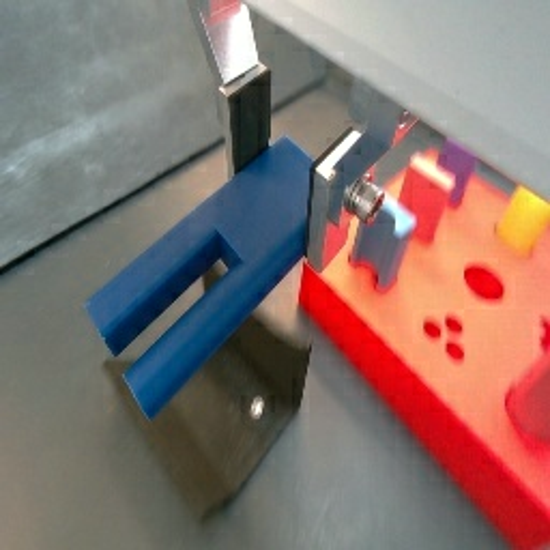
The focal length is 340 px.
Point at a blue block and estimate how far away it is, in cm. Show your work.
Pixel: (381, 245)
Endpoints: (356, 233), (405, 250)
Span in pixels = sqrt((405 - 356)**2 + (250 - 233)**2) = 52 px
True span ~ 4.2 cm
Distance from the camera = focal length * true span / span in pixels = 340 * 4.2 / 52 = 27.5 cm
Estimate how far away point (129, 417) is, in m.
0.28
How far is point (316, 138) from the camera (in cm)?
51.2
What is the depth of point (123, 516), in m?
0.24
